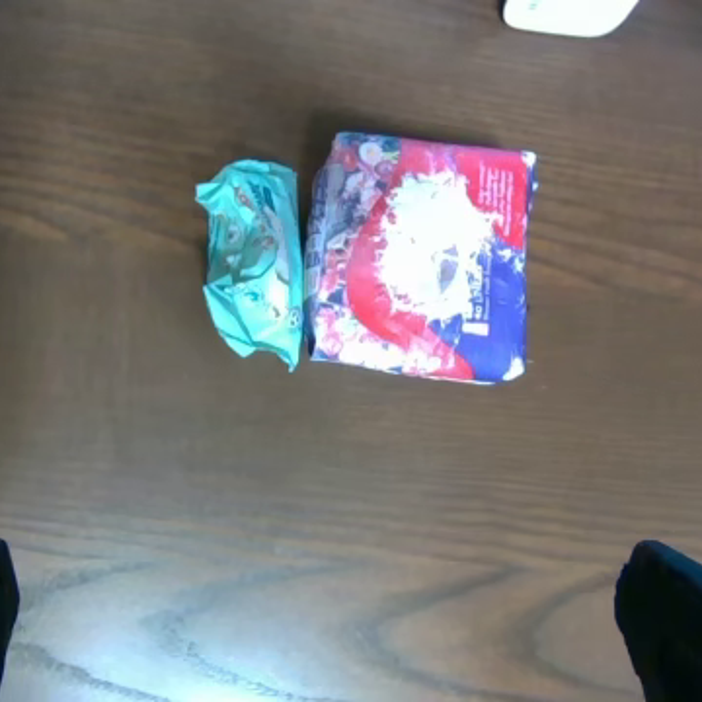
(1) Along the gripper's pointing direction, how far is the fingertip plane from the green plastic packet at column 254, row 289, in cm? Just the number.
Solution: 25.5
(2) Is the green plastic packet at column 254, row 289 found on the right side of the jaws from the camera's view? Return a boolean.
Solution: False
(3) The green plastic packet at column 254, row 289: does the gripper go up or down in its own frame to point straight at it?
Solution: down
